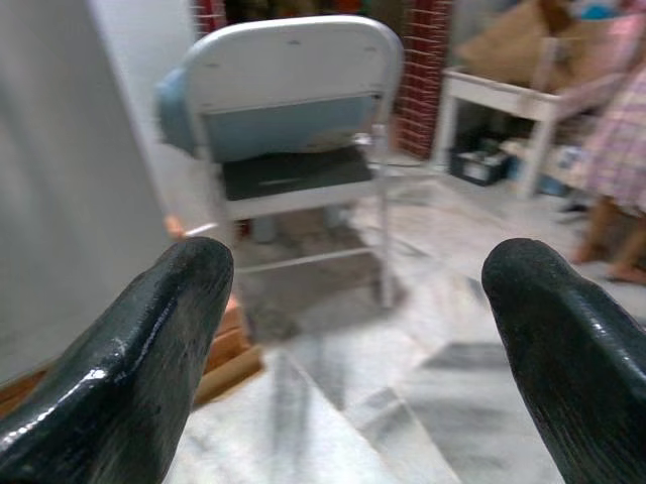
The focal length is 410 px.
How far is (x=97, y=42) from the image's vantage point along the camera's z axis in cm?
58.9

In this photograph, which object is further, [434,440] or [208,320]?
[434,440]

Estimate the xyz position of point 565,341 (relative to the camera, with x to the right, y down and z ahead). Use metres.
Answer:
(0.041, 0.018, 0.070)

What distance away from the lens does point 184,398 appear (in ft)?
0.251

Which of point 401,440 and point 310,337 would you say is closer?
point 401,440

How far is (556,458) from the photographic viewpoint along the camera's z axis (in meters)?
0.075

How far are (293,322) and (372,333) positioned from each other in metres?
0.211

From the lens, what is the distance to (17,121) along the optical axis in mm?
564

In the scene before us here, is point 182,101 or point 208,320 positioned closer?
point 208,320

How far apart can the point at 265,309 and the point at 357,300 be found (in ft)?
0.832

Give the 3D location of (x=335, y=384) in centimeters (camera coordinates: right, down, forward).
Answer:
(2.6, 33.5, 92.7)

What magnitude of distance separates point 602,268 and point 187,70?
1.224 m

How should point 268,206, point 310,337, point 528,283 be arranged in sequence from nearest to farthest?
point 528,283
point 268,206
point 310,337

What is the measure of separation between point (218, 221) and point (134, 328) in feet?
2.883

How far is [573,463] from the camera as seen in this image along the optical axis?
0.071 meters

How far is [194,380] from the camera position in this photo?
0.269 feet

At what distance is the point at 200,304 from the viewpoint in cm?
8.2

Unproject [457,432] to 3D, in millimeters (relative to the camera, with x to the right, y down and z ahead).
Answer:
(272, 398, 832)

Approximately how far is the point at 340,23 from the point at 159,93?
36.7cm

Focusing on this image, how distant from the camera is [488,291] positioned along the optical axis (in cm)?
10.0

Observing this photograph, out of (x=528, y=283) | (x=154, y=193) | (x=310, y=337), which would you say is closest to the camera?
(x=528, y=283)

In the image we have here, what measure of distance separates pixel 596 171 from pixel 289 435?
96.2 centimetres

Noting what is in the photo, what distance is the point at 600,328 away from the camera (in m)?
0.064
